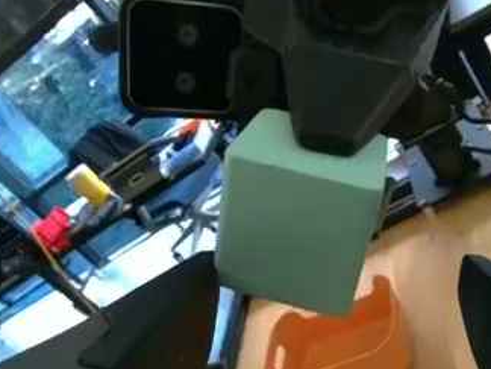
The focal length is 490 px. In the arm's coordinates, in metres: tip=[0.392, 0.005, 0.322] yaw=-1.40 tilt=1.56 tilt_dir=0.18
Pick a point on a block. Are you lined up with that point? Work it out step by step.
Block: pixel (302, 216)
Going straight down, the gripper lands at: (342, 275)
Gap right in the image ≈ 0.003 m
Gap up in the image ≈ -0.009 m, after correcting for the viewing angle (in raw pixels, the point is above the landing spot)
Image right, in the arm's axes = (cos(yaw), sin(yaw)) = (cos(-1.40), sin(-1.40)) = (0.170, -0.985)
Image up, in the arm's axes = (-sin(yaw), cos(yaw)) = (0.985, 0.170)
Move = gap right · image right + gap up · image up = 0.003 · (0.170, -0.985) + (-0.009) · (0.985, 0.170) = (-0.008, -0.004) m
New position = tip + move = (0.392, 0.005) + (-0.008, -0.004) = (0.384, 0.001) m
Distance to move = √((-0.008)² + (-0.004)²) = 0.009 m
Lined up (within 0.02 m)? 0.009 < 0.02, so yes
